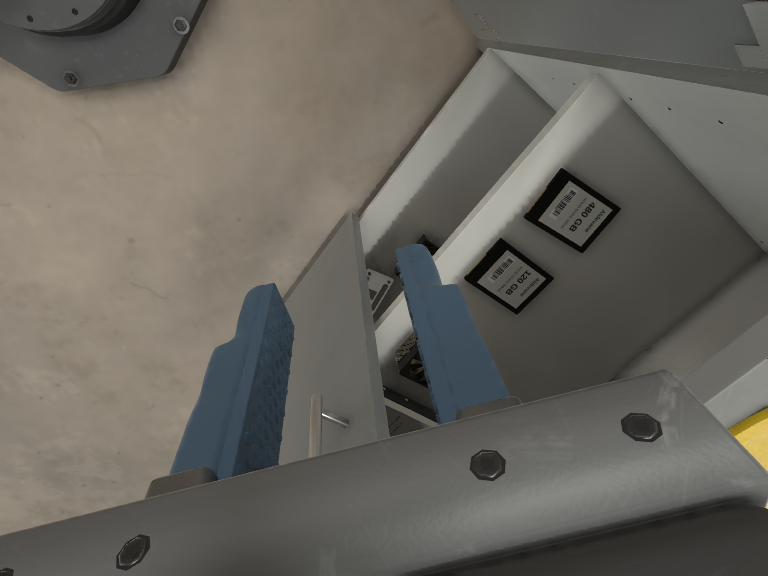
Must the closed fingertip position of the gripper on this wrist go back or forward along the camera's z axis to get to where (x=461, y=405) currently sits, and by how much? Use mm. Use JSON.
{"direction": "back", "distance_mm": 69}

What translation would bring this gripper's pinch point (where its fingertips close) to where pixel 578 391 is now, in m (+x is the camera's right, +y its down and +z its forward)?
(0.043, 0.015, -0.087)

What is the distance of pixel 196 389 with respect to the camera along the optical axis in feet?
3.964

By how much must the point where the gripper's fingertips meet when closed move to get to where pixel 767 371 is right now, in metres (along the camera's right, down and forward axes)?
(0.198, 0.040, 0.062)

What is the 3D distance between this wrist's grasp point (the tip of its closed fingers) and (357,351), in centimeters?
40.3

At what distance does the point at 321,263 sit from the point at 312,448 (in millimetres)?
532

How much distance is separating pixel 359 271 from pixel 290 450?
277mm

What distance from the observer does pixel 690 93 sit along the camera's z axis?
0.359 m

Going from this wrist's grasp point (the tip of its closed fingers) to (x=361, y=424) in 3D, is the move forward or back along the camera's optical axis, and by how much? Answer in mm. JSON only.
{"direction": "forward", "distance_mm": 299}

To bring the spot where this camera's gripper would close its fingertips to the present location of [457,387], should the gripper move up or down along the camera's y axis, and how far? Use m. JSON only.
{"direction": "down", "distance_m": 0.019}

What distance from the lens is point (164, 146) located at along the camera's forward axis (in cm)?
88.9

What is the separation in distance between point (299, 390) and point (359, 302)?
156mm

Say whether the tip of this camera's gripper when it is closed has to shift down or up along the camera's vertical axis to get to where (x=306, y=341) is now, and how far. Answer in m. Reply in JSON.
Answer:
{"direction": "down", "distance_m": 0.087}

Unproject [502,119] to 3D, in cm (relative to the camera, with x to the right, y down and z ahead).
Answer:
(21.9, -31.2, 83.2)

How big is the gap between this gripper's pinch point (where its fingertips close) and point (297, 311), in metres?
0.738

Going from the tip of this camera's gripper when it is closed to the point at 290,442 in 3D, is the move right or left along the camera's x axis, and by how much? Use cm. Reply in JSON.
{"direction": "left", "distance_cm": 10.7}

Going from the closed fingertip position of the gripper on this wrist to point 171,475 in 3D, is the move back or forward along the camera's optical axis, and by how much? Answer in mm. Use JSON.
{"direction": "back", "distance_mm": 69}

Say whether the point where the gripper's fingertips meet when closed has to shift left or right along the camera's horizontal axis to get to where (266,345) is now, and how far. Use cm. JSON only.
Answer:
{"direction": "left", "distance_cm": 1.8}

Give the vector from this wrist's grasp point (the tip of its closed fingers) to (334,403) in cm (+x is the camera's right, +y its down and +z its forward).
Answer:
(-4.4, 13.5, 37.6)

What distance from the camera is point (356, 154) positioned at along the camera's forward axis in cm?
93.4
